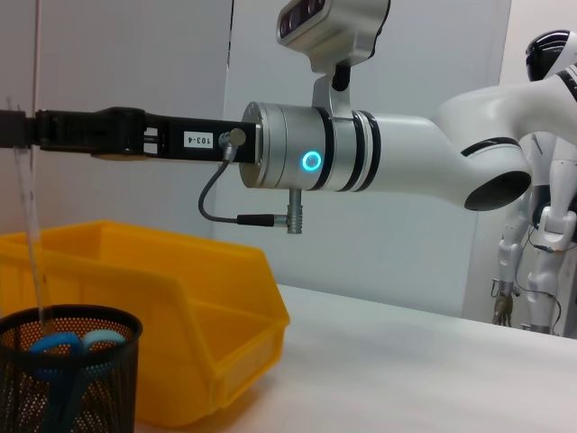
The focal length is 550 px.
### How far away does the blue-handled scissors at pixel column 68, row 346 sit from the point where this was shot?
30.7 cm

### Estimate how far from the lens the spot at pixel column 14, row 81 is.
47.8 cm

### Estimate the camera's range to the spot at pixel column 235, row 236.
89.2 cm

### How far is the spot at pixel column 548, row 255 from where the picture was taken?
176.2 cm

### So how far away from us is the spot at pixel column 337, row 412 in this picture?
46.7 cm

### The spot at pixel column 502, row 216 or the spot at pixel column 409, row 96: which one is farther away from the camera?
the spot at pixel column 502, row 216

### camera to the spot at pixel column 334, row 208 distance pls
83.3 cm

